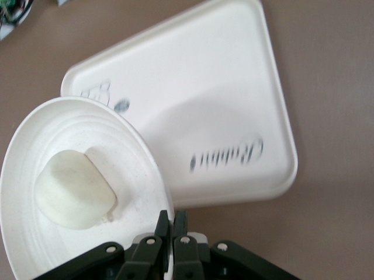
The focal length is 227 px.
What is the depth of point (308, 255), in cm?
21.1
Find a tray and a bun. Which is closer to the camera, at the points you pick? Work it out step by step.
Tray: pixel (221, 105), depth ≈ 24.3 cm
Bun: pixel (73, 188), depth ≈ 17.5 cm
Comparison: 17.5 < 24.3
Answer: bun
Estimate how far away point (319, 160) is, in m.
0.209
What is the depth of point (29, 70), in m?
0.384
